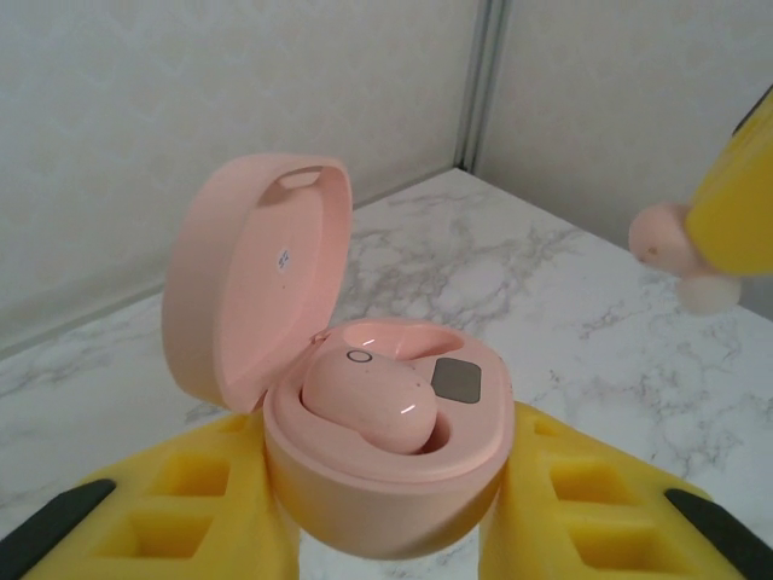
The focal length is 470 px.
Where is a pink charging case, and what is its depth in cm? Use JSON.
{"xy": [259, 253], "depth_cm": 8.0}
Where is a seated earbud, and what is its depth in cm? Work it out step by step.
Location: (364, 392)
Edge pixels: (311, 366), (433, 427)
Size in the image = √((433 - 311)² + (427 - 366)²) = 136 px
Actual size ≈ 2.0 cm
Depth = focal length × actual size / size in the image = 470 × 2.0 / 136 = 6.9 cm
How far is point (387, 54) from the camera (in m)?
0.60
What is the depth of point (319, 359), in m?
0.07
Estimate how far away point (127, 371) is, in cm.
42.5
